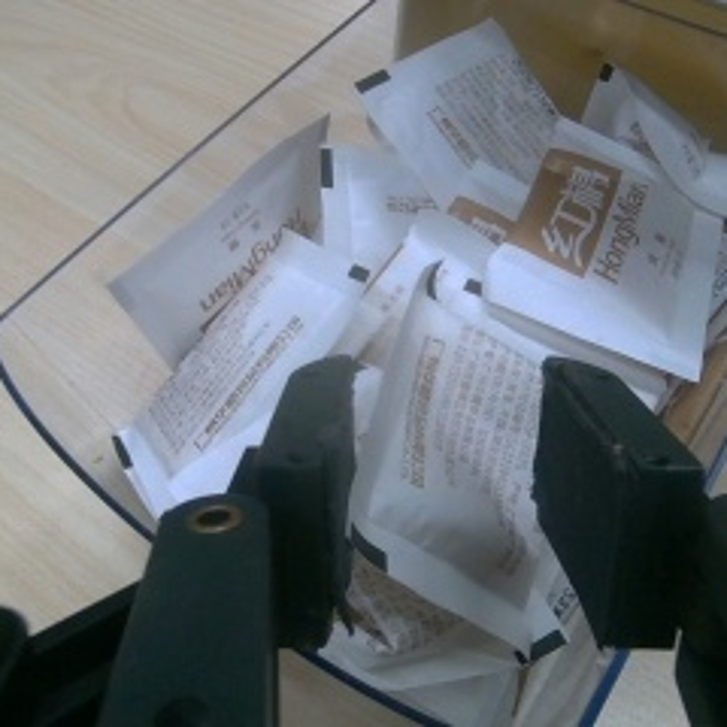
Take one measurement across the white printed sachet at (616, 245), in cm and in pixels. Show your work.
Physical span ≈ 4.8 cm
Edges: (523, 212), (711, 280)
Apparent span = √((711 − 523)² + (280 − 212)²) = 200 px
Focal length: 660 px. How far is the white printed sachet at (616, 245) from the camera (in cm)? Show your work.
Distance from the camera = focal length × physical span / apparent span = 660 × 4.8 / 200 = 15.8 cm
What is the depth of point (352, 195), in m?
0.163
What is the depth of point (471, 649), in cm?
10.9
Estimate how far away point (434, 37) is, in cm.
18.4
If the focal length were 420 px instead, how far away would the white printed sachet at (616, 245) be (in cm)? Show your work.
Distance from the camera = focal length × physical span / apparent span = 420 × 4.8 / 200 = 10.1 cm
